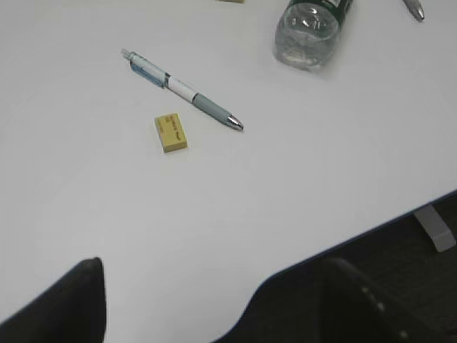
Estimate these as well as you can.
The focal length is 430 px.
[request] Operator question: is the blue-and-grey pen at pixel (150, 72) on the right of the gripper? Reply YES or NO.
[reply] NO.
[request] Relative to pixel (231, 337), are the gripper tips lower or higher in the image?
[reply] Higher.
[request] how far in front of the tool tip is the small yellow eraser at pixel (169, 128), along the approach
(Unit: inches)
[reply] 11 in.
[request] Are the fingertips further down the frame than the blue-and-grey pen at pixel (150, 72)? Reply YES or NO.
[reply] YES.
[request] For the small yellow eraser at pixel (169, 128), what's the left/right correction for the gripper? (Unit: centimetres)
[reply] Left: 3 cm.
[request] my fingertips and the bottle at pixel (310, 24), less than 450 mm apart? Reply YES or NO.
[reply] YES.
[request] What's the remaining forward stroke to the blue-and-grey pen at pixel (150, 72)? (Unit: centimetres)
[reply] 32 cm.
